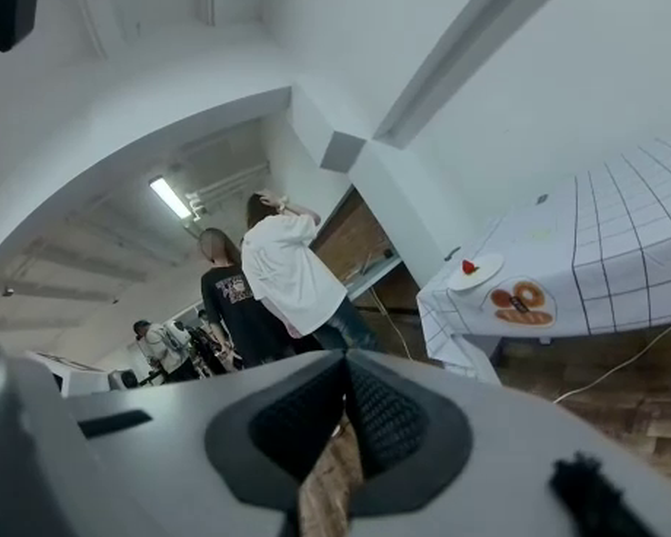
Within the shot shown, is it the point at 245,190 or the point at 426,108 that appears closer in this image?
the point at 426,108

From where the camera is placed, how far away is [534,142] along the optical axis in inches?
22.74

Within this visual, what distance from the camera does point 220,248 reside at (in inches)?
65.38

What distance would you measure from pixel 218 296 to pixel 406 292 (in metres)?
1.69

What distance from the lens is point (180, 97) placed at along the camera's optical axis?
931mm

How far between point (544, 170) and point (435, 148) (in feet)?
1.78

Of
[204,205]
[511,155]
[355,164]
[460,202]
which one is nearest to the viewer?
[511,155]

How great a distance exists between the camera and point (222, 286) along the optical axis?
1.53 metres

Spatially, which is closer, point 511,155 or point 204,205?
point 511,155

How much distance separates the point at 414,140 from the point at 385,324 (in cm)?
211.0

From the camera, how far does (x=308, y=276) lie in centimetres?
114.6

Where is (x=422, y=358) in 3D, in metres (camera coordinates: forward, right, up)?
(1.681, 0.689, -0.740)

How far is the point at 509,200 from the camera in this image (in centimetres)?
80.7

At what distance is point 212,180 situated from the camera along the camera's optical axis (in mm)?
2999

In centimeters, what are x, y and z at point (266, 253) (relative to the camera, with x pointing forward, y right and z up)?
(109.1, -35.0, 7.3)

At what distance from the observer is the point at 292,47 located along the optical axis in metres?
1.12

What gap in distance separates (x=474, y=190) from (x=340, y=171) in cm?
91.9

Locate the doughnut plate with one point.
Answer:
[522, 301]
